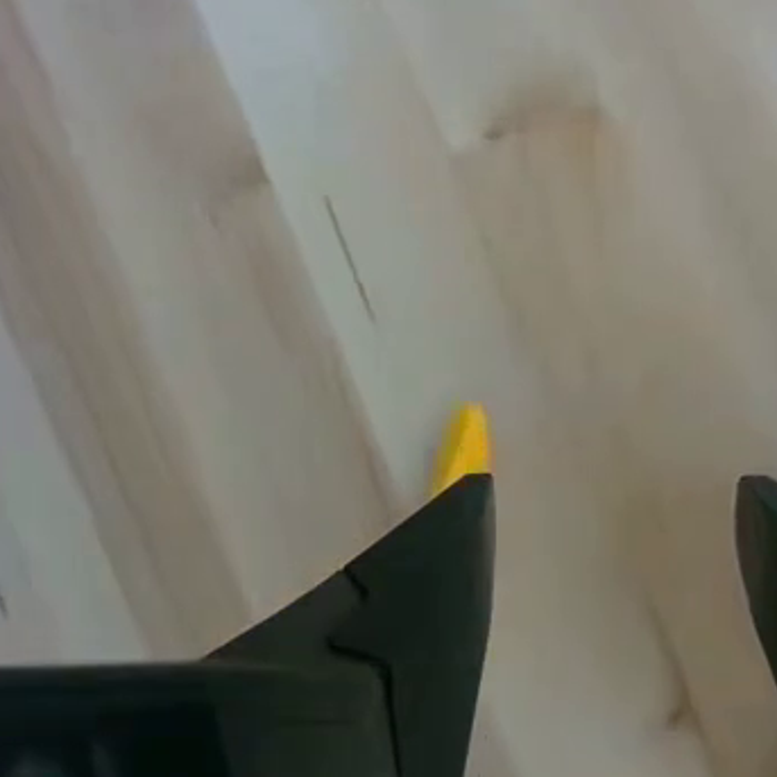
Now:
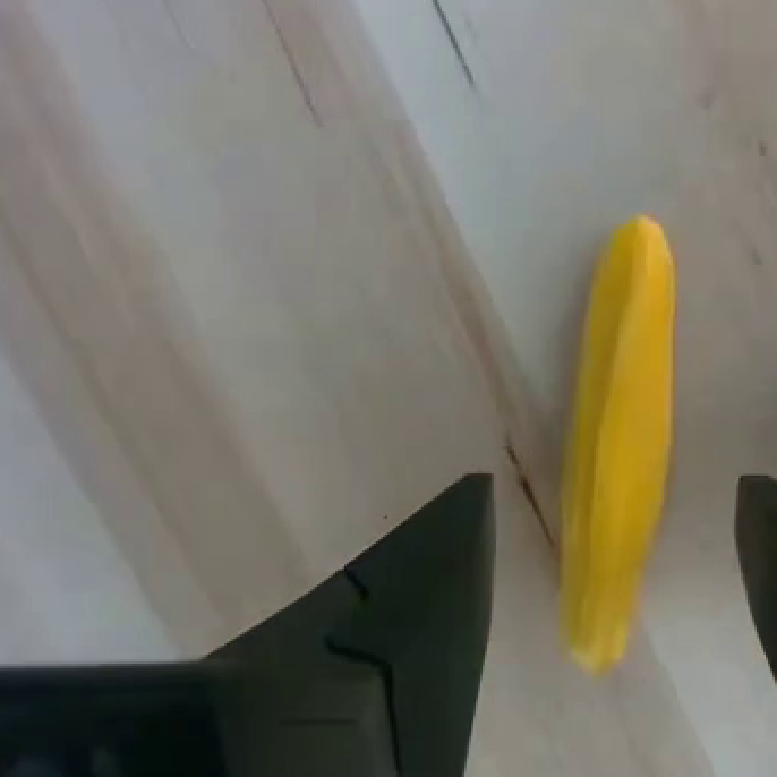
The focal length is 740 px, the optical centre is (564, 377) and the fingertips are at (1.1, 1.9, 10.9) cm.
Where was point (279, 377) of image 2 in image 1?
[244, 491]
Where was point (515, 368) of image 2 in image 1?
[392, 491]
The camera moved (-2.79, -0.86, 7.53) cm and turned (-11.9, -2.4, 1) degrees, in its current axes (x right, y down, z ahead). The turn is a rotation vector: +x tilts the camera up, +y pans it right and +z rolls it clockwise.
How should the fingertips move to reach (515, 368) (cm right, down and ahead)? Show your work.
Match in image 1: (392, 491)
Lens distortion: small
Corrected for the turn = (392, 491) rotated by (11.9, 2.4, -1) degrees = (427, 339)
Parallax in x = 427 - 515 = -88 px
Pixels from centre = 427 - 564 = -137 px
Depth = (focal length * move right - pixels from centre * move ahead) / parallax = (740 * (-2.79) - (-137) * 7.53) / (-88) = (-2064.6 - (-1031.61)) / (-88) = -1032.99 / (-88) = 11.7 cm
Right of the camera = (x - centre x) * depth / focal length = (515 - 564) * 11.7 / 740 = -0.8 cm
Down from the camera = (y - centre y) * depth / focal length = (368 - 377) * 11.7 / 740 = -0.1 cm
Offset = (right, down, depth) - fingertips = (-0.8, -0.1, 11.7) - (1.1, 1.9, 10.9) = (-1.9, -2.0, 0.8) cm
Would the fingertips close on that exact spot? maybe
